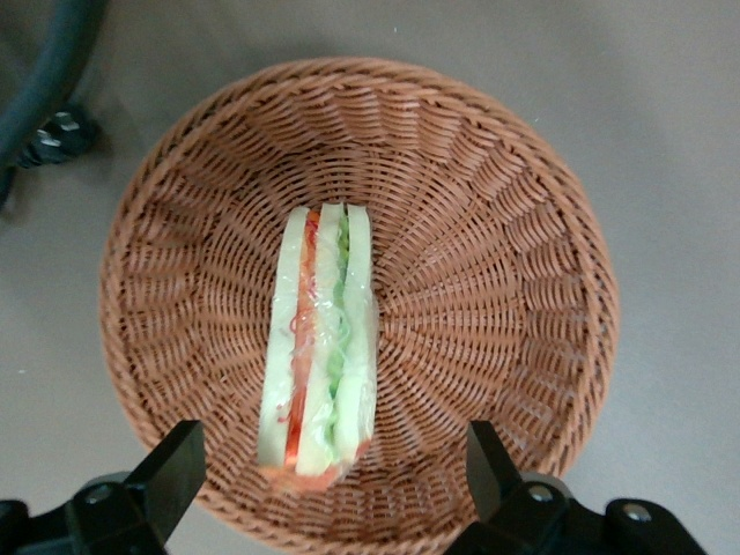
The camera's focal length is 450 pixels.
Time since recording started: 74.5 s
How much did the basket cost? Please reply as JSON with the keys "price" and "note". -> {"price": null, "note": "The photo doesn't show what the basket cost, so I can't tell."}
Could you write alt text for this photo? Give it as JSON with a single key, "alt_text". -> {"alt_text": "View from above of a wrapped sandwich lying in a round woven basket, with two black gripper jaws at the bottom edge."}
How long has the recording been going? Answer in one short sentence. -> The recording has been going for 74.5 seconds.
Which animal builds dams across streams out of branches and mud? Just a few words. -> The beaver.
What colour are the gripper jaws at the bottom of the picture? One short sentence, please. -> The gripper jaws are black.
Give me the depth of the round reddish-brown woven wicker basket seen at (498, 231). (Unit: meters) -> 0.28 meters
